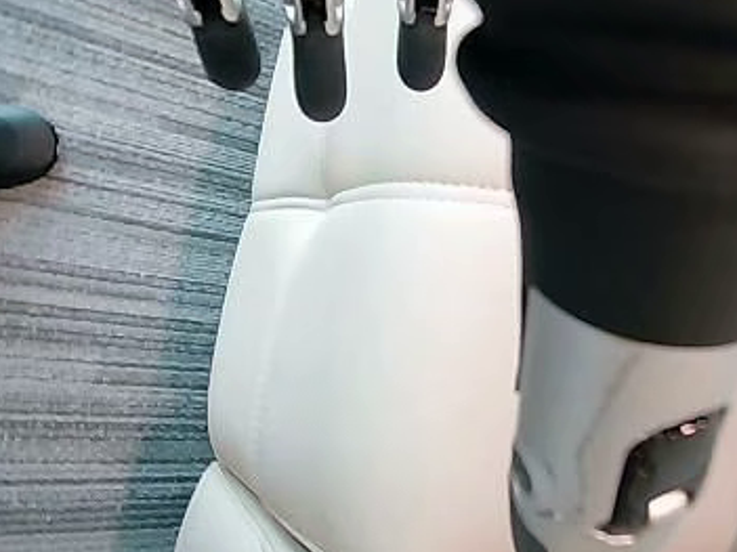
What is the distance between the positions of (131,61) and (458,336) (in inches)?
17.74

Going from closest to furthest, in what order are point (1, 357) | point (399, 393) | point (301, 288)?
point (399, 393)
point (301, 288)
point (1, 357)

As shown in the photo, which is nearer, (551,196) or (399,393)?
(551,196)

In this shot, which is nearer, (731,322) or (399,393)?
(731,322)

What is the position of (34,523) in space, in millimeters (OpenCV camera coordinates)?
(-279, 206, 583)

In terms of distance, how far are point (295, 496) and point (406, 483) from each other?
3.81 inches

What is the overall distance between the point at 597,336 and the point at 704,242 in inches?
0.60

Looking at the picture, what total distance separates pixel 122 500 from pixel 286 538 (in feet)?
0.898

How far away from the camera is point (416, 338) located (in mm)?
309

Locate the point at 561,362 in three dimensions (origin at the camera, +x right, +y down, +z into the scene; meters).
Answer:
(0.022, 0.010, 0.072)

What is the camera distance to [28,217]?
56.9cm

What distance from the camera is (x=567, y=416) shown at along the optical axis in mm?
75

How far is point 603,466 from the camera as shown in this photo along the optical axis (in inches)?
3.04

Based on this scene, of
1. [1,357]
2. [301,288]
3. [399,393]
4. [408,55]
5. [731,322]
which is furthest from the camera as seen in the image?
[1,357]

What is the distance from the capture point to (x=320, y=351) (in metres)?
0.373

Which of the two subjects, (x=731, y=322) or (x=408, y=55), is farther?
(x=408, y=55)

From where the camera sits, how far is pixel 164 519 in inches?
24.84

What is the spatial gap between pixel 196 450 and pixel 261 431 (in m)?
0.230

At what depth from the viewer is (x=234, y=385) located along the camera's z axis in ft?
1.718

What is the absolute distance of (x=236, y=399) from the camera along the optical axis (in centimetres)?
51.0

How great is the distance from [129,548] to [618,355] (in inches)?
25.44

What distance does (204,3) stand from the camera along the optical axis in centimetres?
14.9

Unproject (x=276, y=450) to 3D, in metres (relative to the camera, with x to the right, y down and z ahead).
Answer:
(-0.056, 0.106, 0.409)
